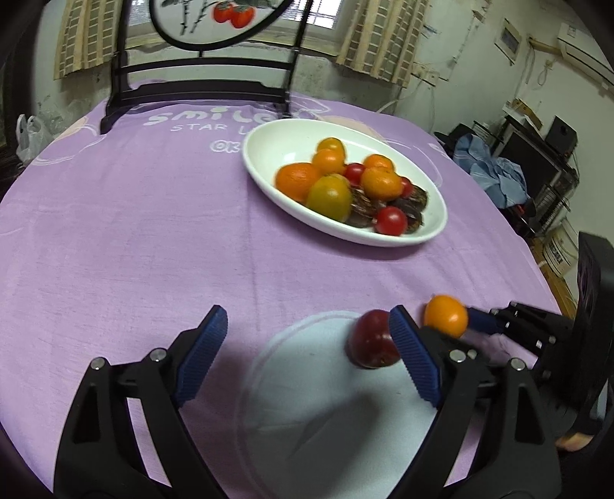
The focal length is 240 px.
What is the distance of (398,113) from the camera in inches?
40.80

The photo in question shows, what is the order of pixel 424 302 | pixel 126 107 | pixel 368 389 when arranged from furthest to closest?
pixel 126 107, pixel 424 302, pixel 368 389

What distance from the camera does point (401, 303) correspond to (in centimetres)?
18.3

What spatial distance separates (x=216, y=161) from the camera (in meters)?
0.246

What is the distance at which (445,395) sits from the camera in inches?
2.18

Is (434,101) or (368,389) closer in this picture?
(368,389)

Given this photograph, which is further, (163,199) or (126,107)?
(126,107)

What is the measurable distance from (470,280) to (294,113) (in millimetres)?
418

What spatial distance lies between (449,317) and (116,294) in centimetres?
23.9

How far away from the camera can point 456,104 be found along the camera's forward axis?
0.999m

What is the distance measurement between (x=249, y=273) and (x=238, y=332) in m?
0.046

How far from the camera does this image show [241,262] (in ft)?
0.562

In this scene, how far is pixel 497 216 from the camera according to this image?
36.5 cm

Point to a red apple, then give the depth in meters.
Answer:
[370,340], 0.129 meters

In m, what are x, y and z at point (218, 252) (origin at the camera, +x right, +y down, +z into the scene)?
(-0.068, 0.007, 0.171)

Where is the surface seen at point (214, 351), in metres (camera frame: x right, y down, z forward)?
(-0.042, 0.049, 0.093)

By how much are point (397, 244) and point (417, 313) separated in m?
0.062

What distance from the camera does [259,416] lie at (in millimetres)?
106

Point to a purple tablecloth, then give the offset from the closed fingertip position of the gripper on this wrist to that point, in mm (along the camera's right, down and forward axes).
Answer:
(154, 238), offset (-123, -39, 32)
